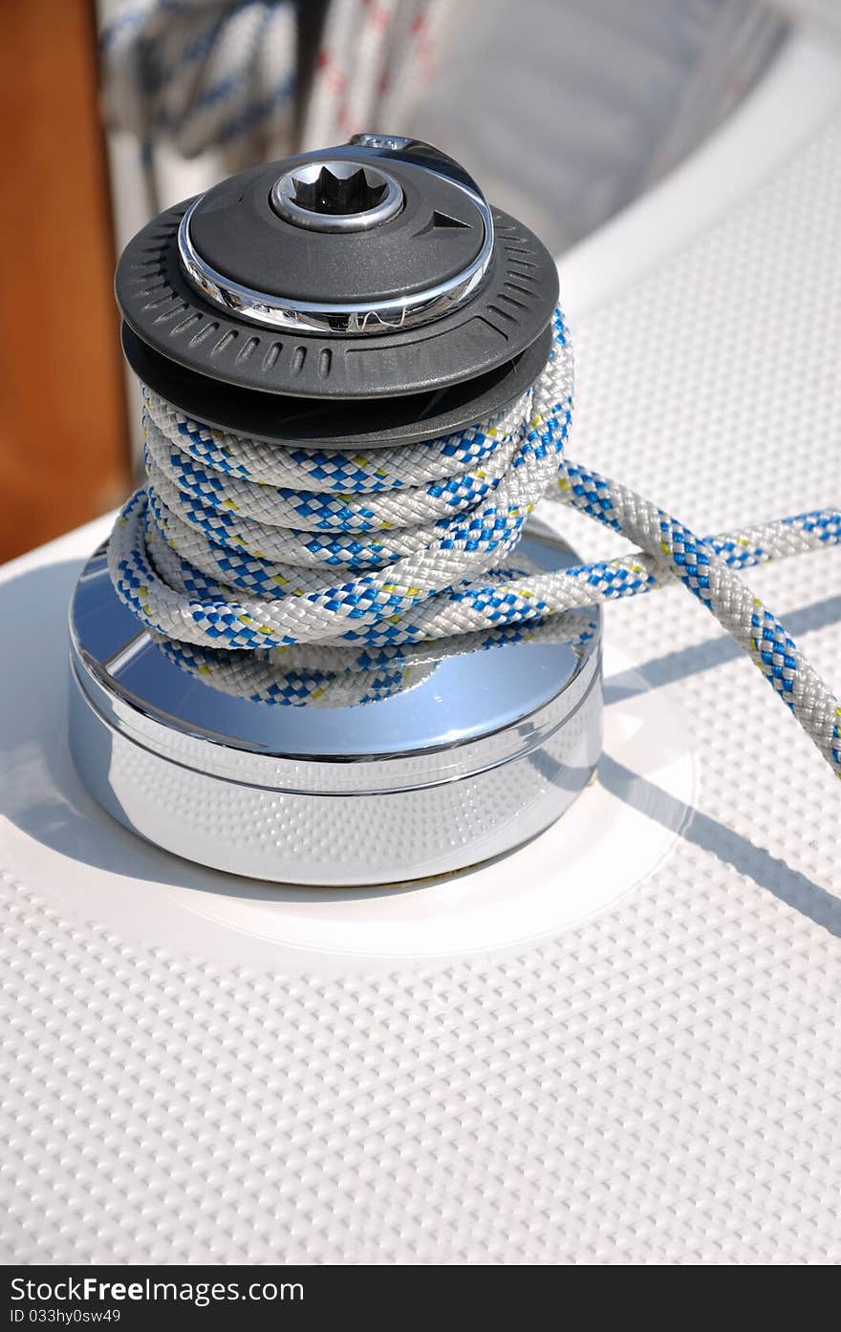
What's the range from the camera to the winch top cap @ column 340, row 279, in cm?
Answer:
Estimated at 54.4 centimetres.
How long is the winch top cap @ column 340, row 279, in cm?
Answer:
Best guess, 10.7 centimetres.
